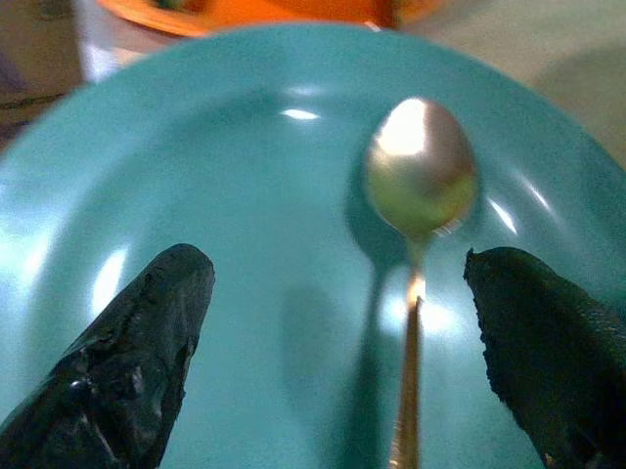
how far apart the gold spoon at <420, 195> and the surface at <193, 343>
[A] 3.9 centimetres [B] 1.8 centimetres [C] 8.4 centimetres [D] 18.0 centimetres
C
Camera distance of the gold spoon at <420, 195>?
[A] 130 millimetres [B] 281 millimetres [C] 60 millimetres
A
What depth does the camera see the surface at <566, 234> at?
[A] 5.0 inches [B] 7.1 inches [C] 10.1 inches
A
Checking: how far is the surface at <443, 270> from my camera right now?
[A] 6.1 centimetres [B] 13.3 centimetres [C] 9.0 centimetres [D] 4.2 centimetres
B
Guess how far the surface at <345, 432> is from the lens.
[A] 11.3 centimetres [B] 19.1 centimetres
A
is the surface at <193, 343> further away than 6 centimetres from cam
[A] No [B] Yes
B
